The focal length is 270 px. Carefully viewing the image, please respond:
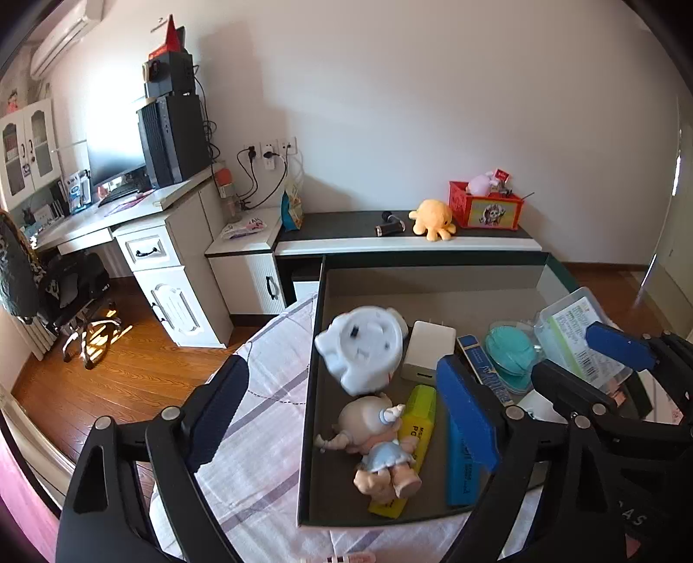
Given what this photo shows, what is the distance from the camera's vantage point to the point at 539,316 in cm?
16.5

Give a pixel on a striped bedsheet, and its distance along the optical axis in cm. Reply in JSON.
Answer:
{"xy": [269, 416], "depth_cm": 18.7}

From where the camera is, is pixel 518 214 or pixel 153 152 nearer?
pixel 153 152

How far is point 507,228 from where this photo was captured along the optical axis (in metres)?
1.072

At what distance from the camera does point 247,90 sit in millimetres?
906

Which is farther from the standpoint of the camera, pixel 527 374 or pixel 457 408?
pixel 527 374

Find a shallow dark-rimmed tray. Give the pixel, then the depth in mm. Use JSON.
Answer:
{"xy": [310, 390], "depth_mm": 150}

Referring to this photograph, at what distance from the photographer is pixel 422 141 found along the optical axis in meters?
1.060

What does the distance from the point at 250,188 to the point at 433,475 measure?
1.285 meters

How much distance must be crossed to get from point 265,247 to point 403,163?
2.398 ft

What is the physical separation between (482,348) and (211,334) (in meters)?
1.105

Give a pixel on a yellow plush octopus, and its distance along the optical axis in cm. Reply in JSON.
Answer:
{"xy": [433, 217], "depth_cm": 98.4}

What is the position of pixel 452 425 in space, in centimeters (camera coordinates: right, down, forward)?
(8.1, 10.1, 16.2)

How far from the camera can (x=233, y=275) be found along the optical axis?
1045mm

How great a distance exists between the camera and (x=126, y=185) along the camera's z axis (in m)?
1.018

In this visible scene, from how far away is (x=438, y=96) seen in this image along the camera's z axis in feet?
3.024

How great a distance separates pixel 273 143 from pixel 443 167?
80.2 cm

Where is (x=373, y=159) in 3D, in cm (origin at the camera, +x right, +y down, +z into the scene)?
(15.0, -57.5, 112.0)

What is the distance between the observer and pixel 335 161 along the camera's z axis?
3.701ft

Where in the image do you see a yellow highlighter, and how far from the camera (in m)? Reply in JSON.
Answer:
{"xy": [416, 425], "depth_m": 0.160}

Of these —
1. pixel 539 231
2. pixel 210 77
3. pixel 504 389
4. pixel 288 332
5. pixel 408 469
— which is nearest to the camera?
pixel 408 469

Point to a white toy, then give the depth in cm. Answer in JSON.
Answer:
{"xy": [364, 347], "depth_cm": 15.4}

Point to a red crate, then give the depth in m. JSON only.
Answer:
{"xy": [485, 208], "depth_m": 1.026}
